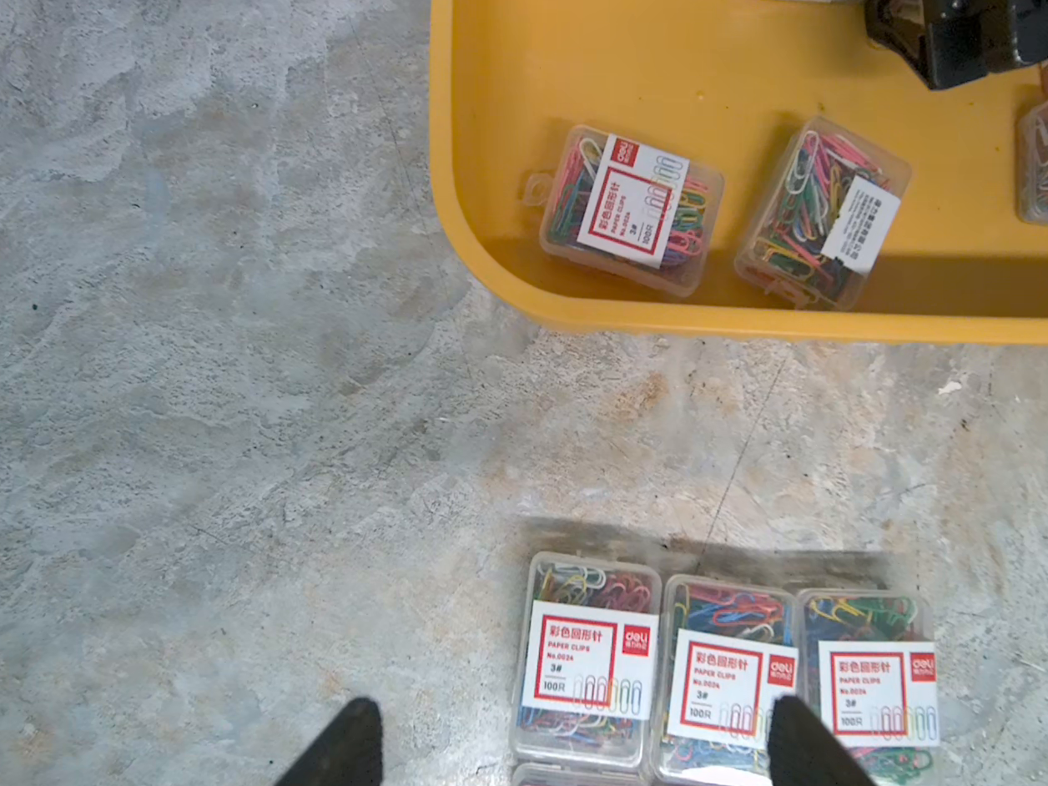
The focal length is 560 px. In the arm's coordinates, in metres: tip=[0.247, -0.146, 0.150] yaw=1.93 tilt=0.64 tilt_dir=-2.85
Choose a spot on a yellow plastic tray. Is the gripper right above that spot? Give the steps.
Yellow plastic tray: at (592, 26)
Spot straight below the gripper: (556, 597)
Error right in the picture ≈ 0.017 m
Error up in the picture ≈ 0.245 m
Picture right, in the arm's axes = (cos(yaw), sin(yaw)) = (cos(1.93), sin(1.93)) = (-0.352, 0.936)
Picture up, in the arm's axes = (-sin(yaw), cos(yaw)) = (-0.936, -0.352)
Move = error right × picture right + error up × picture up = 0.017 × (-0.352, 0.936) + 0.245 × (-0.936, -0.352) = (-0.235, -0.070) m
New position = tip + move = (0.247, -0.146) + (-0.235, -0.070) = (0.012, -0.216) m
Distance to move = √((-0.235)² + (-0.070)²) = 0.245 m
Lined up (within 0.02 m)? 0.245 ≥ 0.02, so no
